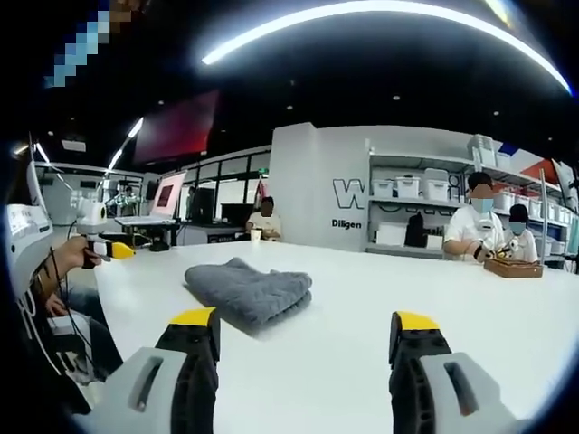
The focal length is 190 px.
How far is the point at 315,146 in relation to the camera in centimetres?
306.1

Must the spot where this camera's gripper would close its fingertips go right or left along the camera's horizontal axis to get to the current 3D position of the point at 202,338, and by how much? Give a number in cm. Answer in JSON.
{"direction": "left", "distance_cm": 5.6}

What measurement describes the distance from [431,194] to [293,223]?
211.2 cm

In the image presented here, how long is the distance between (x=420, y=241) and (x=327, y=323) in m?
2.43

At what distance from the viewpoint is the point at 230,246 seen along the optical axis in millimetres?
1025

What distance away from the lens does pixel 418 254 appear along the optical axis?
2291mm

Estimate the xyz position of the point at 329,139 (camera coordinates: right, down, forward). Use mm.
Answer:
(517, -1483, 3025)

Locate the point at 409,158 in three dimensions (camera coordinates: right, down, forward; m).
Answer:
(1.419, -0.871, 2.074)

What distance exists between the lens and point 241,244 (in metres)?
1.14

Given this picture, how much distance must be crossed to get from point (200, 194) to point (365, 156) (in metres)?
2.76

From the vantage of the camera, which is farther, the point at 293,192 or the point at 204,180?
the point at 204,180

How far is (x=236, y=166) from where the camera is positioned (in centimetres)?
446.7

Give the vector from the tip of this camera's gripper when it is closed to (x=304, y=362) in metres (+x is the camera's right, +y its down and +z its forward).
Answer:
(-0.005, 0.113, 0.065)

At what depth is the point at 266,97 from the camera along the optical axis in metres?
2.40

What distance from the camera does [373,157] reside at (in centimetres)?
227.2

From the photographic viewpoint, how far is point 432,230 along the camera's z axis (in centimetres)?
233.5

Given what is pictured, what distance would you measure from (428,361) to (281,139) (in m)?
3.51

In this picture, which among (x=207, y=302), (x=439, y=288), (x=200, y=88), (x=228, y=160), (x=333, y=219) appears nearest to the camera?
(x=207, y=302)

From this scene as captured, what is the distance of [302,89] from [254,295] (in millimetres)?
2785

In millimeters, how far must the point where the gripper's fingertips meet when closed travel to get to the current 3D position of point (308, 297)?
253

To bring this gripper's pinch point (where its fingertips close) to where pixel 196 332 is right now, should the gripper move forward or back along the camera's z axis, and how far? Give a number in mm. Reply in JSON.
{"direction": "back", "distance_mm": 55}

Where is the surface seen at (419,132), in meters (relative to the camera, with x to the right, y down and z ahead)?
(1.938, -1.516, 2.381)

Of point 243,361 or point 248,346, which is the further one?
point 248,346

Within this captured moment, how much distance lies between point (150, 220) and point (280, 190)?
2.58m

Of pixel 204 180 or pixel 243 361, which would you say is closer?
pixel 243 361

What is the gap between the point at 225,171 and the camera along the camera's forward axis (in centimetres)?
461.4

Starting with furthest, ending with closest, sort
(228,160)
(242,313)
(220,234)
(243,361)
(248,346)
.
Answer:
(228,160)
(220,234)
(242,313)
(248,346)
(243,361)
